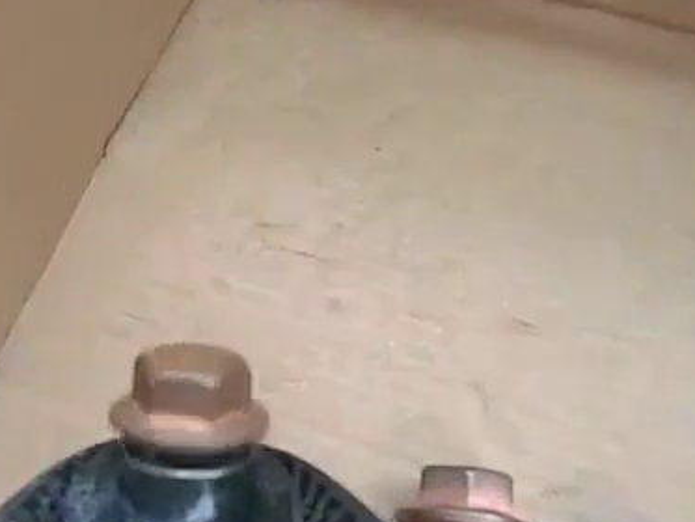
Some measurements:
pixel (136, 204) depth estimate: 184mm.
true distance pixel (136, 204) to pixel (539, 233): 86mm.
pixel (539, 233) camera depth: 178mm.
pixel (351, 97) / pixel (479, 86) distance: 28mm.
